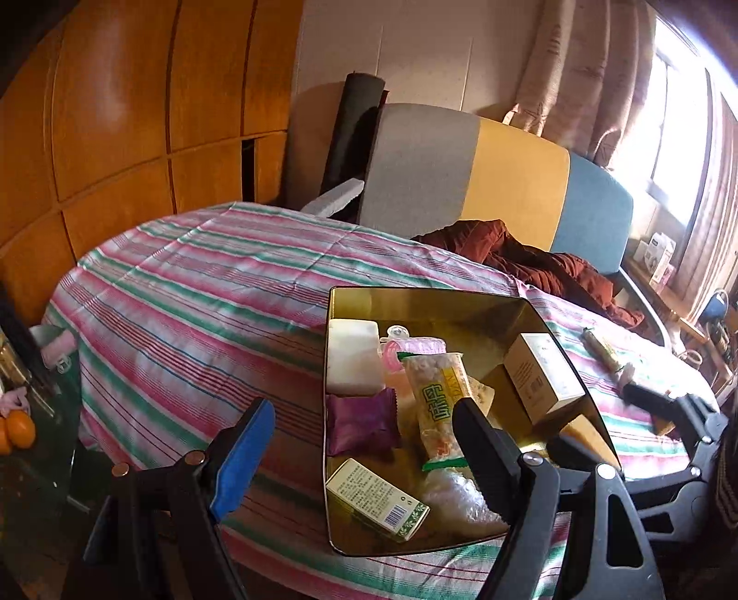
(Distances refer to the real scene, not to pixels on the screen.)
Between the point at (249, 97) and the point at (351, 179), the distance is 558 mm.
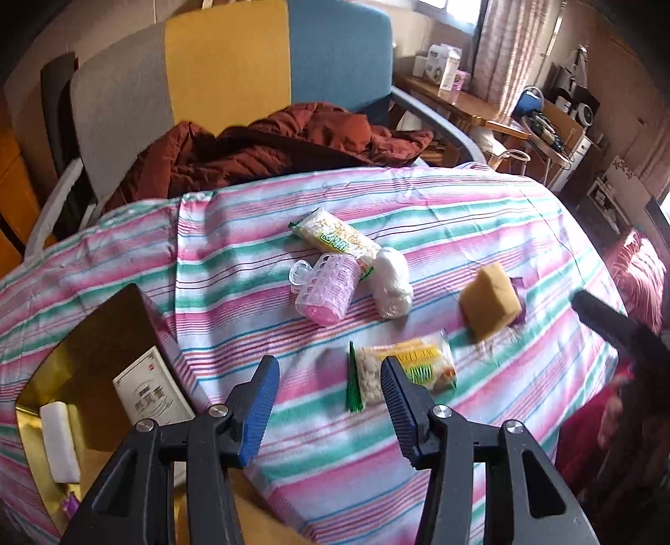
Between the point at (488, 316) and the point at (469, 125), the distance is 834 mm.
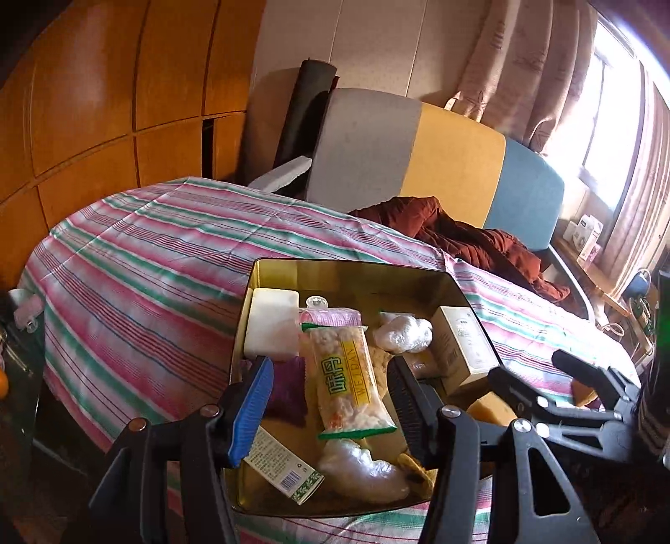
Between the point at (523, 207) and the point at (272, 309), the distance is 1082 mm.
